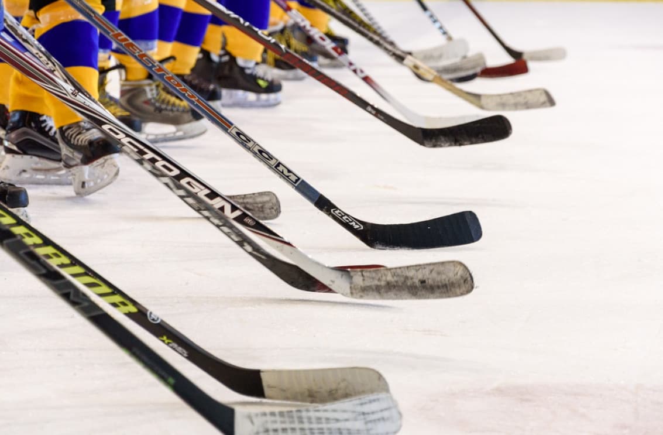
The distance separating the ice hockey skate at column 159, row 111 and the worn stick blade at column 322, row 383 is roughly 2.1 m.
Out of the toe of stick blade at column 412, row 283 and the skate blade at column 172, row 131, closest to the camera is the toe of stick blade.
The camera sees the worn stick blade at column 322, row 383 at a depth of 2.5 m.
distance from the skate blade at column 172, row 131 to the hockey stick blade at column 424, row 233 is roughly 1.6 m
